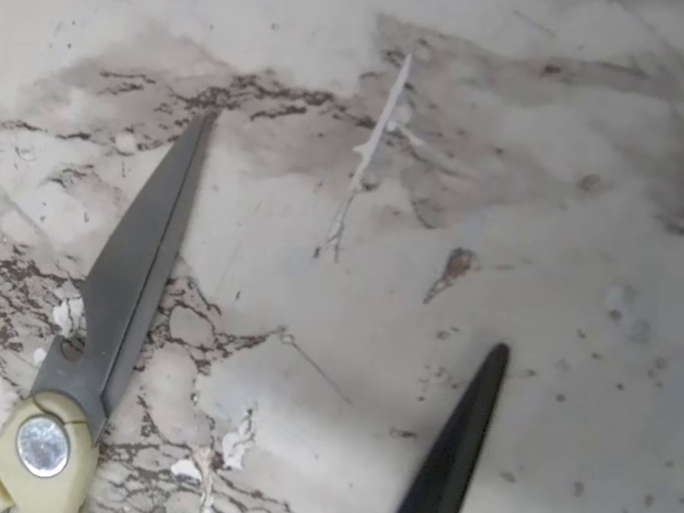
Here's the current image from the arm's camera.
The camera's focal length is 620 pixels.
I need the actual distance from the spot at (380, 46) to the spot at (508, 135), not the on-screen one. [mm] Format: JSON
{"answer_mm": 32}
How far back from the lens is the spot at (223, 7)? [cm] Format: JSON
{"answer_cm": 15.4}
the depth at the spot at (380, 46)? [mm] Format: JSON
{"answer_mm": 153}
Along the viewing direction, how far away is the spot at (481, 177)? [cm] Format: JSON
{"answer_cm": 15.1}
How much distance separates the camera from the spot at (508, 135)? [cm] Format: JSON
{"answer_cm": 15.2}
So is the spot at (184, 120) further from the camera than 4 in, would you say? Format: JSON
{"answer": true}
